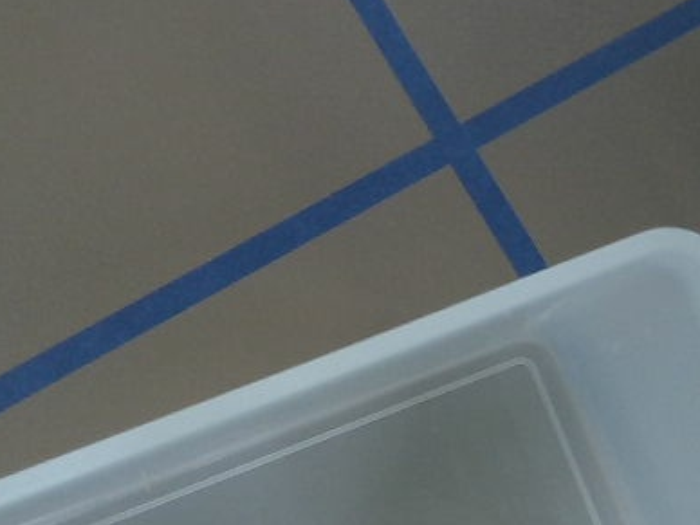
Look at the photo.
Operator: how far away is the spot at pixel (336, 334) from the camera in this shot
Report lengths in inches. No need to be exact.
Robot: 10 in.
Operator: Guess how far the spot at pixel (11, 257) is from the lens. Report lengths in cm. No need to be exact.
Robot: 26 cm.
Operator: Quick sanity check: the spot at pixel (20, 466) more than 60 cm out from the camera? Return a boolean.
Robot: False
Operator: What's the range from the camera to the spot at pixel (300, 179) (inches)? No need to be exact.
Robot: 11 in.
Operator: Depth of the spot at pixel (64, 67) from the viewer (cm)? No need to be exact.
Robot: 27 cm.
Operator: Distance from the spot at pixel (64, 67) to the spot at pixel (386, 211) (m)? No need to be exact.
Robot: 0.11 m.
